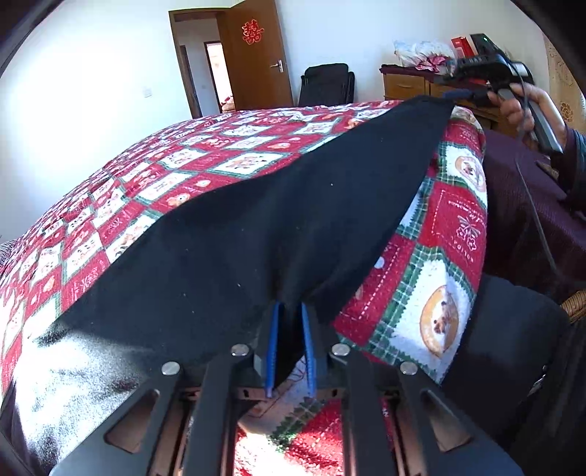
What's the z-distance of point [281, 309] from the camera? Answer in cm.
11.6 cm
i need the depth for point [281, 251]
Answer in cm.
14.5 cm
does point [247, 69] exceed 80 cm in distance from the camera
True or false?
true
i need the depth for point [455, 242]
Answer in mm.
141 mm
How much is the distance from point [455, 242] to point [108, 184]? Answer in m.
0.670 m
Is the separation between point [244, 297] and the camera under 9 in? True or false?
true
